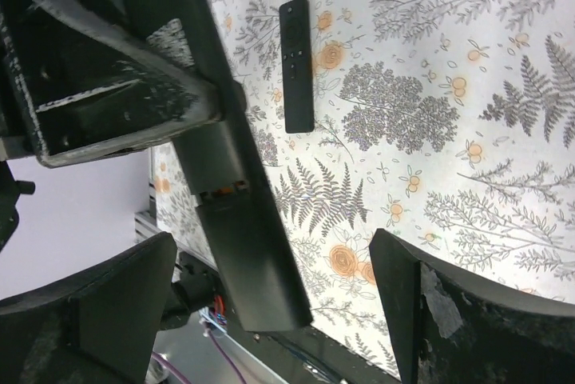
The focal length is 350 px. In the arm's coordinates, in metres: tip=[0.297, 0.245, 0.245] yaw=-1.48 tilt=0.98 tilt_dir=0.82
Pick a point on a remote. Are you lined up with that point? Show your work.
Remote: at (291, 34)
Spot straight below the gripper: (272, 238)
Gap right in the image ≈ -0.194 m, after correcting for the viewing angle (in raw pixels, the point is right of the landing spot)
Gap up in the image ≈ 0.150 m
Image right, in the arm's axes = (cos(yaw), sin(yaw)) = (cos(-1.48), sin(-1.48)) = (0.091, -0.996)
Image up, in the arm's axes = (-sin(yaw), cos(yaw)) = (0.996, 0.091)
Move = gap right * image right + gap up * image up = -0.194 * (0.091, -0.996) + 0.150 * (0.996, 0.091) = (0.132, 0.207) m
New position = tip + move = (0.297, 0.245) + (0.132, 0.207) = (0.429, 0.452) m
Distance to move = sqrt(0.132^2 + 0.207^2) = 0.246 m
Lined up (within 0.02 m)? 0.246 >= 0.02, so no
